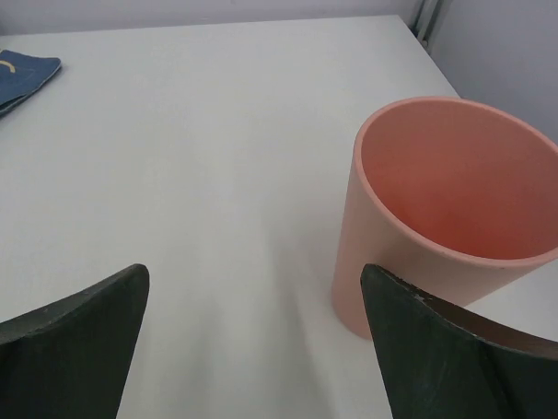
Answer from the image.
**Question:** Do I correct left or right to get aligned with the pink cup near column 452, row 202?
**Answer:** Right

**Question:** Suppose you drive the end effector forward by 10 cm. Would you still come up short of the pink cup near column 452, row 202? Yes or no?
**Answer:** No

